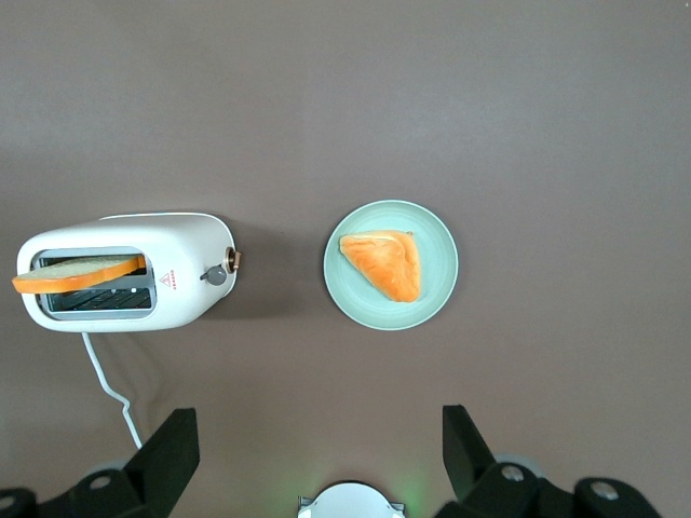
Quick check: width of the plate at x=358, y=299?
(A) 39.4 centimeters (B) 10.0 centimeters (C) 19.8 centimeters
C
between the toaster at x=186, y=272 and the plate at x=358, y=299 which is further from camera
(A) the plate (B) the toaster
A
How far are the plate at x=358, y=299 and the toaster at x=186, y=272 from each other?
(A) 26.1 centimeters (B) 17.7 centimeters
A
